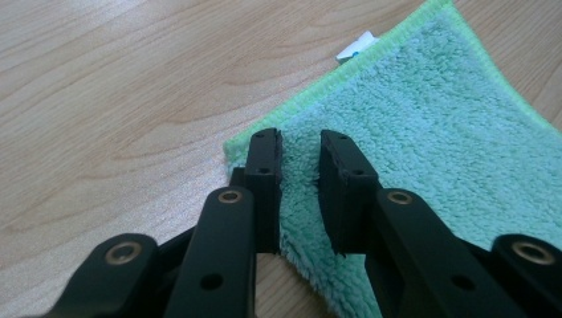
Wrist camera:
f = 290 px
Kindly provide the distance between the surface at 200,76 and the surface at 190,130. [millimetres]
26
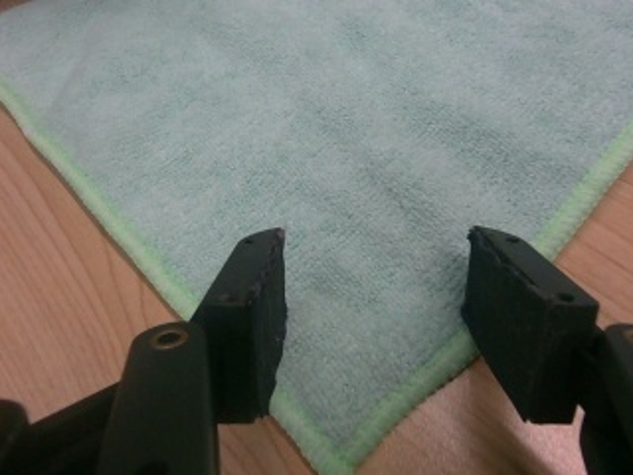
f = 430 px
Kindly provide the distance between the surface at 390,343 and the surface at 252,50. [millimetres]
131
